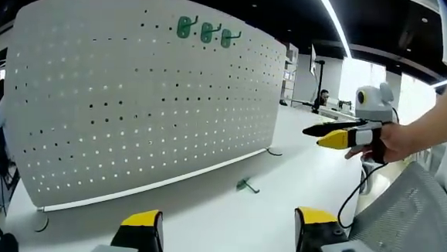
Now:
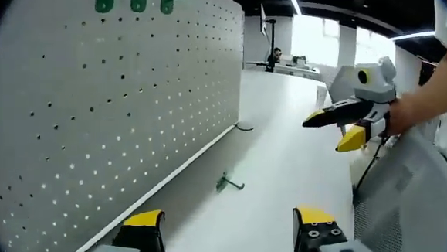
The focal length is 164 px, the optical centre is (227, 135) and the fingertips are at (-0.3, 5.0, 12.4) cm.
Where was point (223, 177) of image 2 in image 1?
[244, 181]
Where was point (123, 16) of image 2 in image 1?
[195, 44]
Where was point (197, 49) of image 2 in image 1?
[244, 79]
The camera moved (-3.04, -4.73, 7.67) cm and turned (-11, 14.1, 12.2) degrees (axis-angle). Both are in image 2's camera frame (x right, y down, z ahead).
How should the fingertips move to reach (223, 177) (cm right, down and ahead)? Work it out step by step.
In image 1: (244, 181)
Lens distortion: small
With the camera's turn undone = (244, 181) rotated by (11, -14.1, -12.2) degrees = (209, 148)
Parallax in y = 148 - 177 = -29 px
Pixels from centre = 148 - 135 = 13 px
Depth = (focal length * move down - pixels from centre * move ahead) / parallax = (164 * (-4.73) - 13 * 7.67) / (-29) = (-775.72 - 99.71) / (-29) = -875.43 / (-29) = 30.2 cm
Right of the camera: about -0.8 cm
Down from the camera: about 7.9 cm
From the fingertips = (right, down, depth) - fingertips = (-0.8, 7.9, 30.2) - (-0.3, 5.0, 12.4) = (-0.5, 2.9, 17.8) cm
Would closing now pinch that exact spot? no
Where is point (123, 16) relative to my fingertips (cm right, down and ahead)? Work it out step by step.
In image 1: (195, 44)
Lens distortion: too large to triangulate
Depth: about 13.0 cm
Right of the camera: about -12.9 cm
Down from the camera: about -14.7 cm
From the fingertips = (right, down, depth) - fingertips = (-12.9, -14.7, 13.0) - (-0.3, 5.0, 12.4) = (-12.6, -19.7, 0.6) cm
Would closing now pinch that exact spot? no
